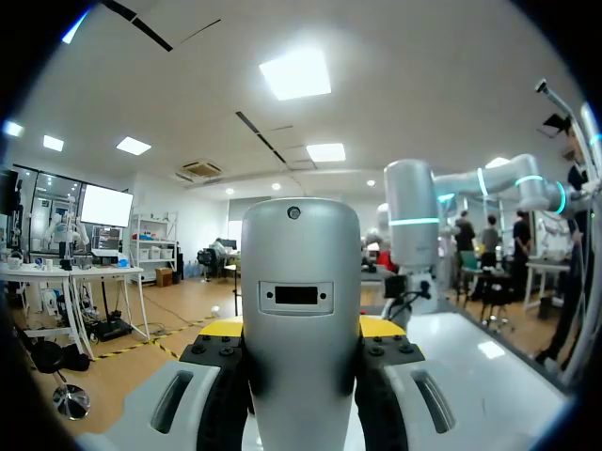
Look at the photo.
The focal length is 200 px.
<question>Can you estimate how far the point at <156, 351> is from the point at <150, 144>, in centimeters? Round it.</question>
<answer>Around 309cm, point to point.</answer>
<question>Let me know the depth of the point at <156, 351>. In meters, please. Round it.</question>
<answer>1.17m or so.</answer>
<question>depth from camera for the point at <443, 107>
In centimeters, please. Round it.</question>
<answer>It's about 163cm away.</answer>
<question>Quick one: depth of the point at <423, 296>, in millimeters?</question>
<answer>It's 286mm away.</answer>
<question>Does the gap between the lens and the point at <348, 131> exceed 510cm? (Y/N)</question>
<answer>N</answer>
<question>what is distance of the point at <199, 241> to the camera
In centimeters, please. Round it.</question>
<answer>Roughly 501cm from the viewpoint.</answer>
